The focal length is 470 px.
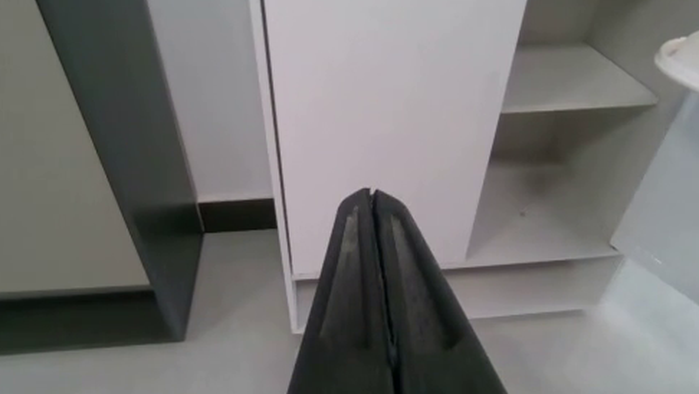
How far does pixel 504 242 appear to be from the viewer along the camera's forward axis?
617 mm

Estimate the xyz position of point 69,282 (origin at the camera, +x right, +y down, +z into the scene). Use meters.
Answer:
(-0.329, 0.101, 0.535)

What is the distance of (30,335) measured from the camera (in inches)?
24.19

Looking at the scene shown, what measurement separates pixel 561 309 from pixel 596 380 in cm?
10.0

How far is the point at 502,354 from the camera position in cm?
63.1

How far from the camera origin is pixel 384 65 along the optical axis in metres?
0.427

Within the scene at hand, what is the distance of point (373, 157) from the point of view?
19.01 inches

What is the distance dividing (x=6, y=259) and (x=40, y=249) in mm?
45

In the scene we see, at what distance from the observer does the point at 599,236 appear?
2.035 ft

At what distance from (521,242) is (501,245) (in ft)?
0.092

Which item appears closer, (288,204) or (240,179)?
(288,204)

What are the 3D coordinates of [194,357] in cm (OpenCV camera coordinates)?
(-21.0, 21.8, 61.9)

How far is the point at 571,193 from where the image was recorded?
0.688 m

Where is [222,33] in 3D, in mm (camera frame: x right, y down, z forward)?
(-168, -215, 629)

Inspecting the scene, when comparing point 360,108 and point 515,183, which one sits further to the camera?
point 515,183

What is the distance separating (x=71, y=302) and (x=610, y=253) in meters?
0.734

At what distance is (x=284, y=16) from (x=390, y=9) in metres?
0.088

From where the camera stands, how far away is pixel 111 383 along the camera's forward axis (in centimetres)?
58.7

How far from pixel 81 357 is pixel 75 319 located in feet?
0.174

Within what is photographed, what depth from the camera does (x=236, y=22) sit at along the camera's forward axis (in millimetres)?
624
